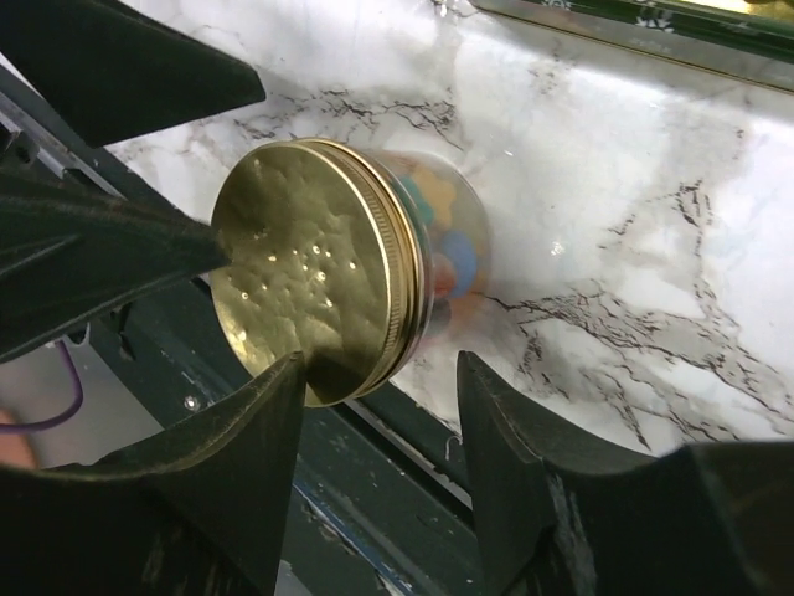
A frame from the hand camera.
* **camera range to the jar (centimeters):** 13.3
* **lateral gap to the jar (centimeters):** left by 0.6
